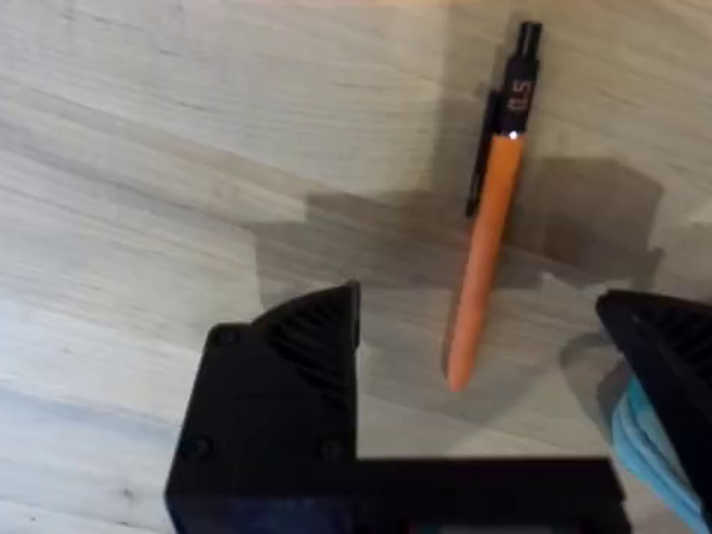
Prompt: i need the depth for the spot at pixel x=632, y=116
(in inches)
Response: 7.1 in

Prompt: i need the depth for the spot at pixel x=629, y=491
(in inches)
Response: 10.5 in

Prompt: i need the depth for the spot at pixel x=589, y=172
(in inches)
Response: 7.5 in

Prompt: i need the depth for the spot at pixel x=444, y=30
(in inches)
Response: 6.6 in

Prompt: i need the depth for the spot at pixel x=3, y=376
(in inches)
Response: 9.3 in

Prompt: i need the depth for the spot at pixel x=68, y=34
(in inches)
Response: 6.7 in

